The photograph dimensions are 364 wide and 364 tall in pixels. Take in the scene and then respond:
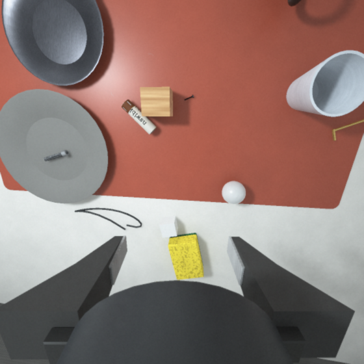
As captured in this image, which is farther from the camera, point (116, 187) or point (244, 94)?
point (116, 187)

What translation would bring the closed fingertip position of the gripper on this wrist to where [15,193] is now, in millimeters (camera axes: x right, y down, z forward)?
(-354, -19, 270)

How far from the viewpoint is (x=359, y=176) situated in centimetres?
34.9

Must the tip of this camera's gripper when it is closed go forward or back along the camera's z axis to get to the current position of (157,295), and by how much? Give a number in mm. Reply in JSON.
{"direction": "back", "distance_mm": 82}

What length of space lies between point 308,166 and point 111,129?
370mm

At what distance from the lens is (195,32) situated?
0.29m

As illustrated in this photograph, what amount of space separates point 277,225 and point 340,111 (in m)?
0.24

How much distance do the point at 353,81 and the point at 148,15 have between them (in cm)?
30.6

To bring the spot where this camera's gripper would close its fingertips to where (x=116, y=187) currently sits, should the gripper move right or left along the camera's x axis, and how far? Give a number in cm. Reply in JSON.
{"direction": "left", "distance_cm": 13.0}

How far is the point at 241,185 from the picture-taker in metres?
0.34

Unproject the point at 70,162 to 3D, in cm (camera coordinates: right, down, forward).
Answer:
(-21.8, -3.9, 36.6)

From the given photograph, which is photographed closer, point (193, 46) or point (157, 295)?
point (157, 295)

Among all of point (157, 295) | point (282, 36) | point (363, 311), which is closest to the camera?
point (157, 295)

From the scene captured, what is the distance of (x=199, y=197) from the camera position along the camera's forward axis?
37.9cm

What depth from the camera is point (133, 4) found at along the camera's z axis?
0.28 m

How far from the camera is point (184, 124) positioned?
0.34m

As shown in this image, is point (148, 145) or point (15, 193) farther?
point (15, 193)

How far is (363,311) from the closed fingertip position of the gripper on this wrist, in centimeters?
60.9

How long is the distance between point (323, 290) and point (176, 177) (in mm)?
438

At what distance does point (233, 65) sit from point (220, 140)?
120 mm

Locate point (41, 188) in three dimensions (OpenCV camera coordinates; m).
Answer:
(-0.283, 0.014, 0.378)

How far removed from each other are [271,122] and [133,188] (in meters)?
0.29

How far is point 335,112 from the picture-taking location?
24.8cm

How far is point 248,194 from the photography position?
1.219 feet

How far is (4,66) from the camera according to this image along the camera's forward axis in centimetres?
32.1

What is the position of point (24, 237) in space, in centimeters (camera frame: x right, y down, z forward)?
(-37.0, 13.0, 44.0)

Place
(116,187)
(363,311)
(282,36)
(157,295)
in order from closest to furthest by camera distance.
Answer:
1. (157,295)
2. (282,36)
3. (116,187)
4. (363,311)
